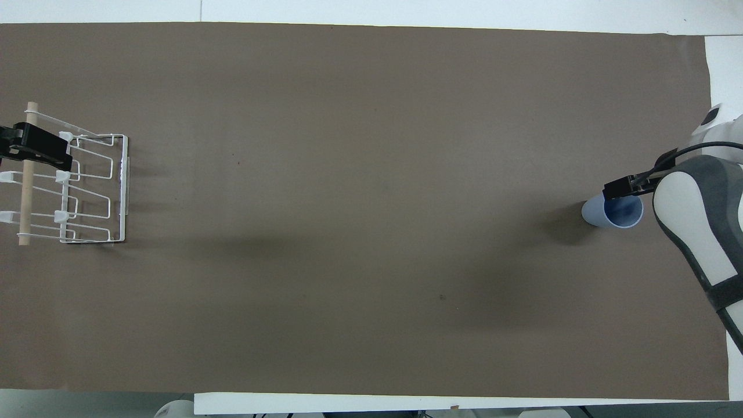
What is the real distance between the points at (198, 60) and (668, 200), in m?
0.898
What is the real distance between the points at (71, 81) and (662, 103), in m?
1.315
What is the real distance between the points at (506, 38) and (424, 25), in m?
0.186
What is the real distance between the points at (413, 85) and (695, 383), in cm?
86.1
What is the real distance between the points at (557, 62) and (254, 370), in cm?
93.3
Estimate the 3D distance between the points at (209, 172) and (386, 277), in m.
0.442
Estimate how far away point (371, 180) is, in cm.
85.5
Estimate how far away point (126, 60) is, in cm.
88.1
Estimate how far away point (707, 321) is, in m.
0.840
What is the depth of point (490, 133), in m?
0.874
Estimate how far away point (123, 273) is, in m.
0.836
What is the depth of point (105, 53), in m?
0.881
